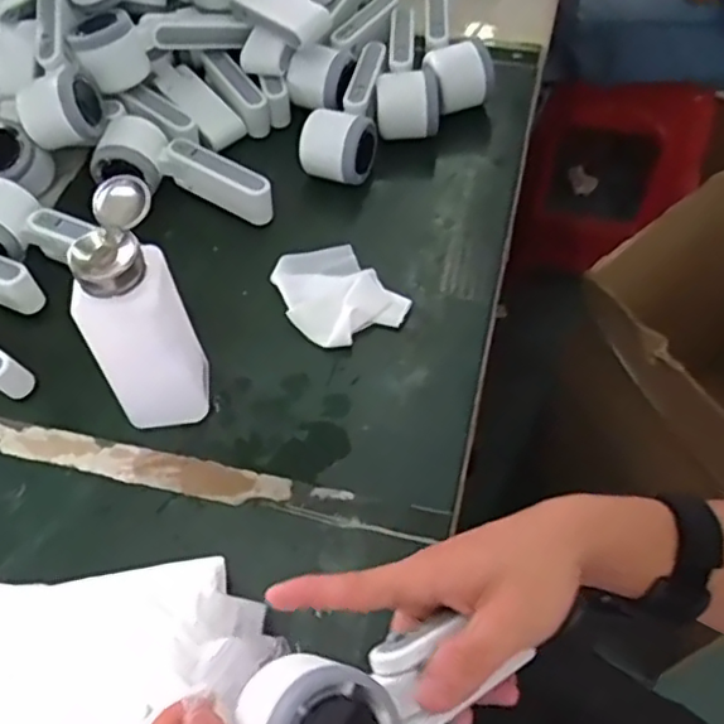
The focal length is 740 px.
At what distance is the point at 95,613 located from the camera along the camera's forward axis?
1.439ft

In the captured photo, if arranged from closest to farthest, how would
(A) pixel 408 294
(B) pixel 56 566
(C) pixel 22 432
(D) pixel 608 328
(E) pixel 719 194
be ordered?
(B) pixel 56 566, (C) pixel 22 432, (A) pixel 408 294, (D) pixel 608 328, (E) pixel 719 194

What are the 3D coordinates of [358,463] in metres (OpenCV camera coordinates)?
(-0.002, 0.072, 0.524)

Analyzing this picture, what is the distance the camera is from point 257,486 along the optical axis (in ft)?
1.696

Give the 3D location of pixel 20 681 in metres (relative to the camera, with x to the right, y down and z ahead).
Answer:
(-0.191, 0.179, 0.413)

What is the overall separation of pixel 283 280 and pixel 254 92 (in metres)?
0.207

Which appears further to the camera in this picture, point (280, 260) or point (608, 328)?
point (608, 328)

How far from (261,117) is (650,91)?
26.23 inches

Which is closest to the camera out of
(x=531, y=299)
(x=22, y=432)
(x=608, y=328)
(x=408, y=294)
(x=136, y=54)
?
(x=22, y=432)

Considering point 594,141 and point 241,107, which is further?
point 594,141

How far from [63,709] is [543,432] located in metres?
0.643

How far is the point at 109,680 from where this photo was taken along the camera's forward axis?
41.6 cm

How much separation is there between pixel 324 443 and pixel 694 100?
2.998 feet

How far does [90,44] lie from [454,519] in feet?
1.687

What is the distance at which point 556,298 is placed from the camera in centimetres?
146.3

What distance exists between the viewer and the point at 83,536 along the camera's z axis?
19.89 inches

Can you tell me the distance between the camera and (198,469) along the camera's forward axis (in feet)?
1.729

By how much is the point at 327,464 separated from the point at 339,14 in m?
0.523

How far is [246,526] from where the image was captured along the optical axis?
0.502 m

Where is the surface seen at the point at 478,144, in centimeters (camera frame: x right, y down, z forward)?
(11.1, -20.8, 70.4)

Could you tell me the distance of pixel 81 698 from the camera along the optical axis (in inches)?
16.17

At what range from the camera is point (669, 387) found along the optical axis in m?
0.750

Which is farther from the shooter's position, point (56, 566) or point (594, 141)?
point (594, 141)
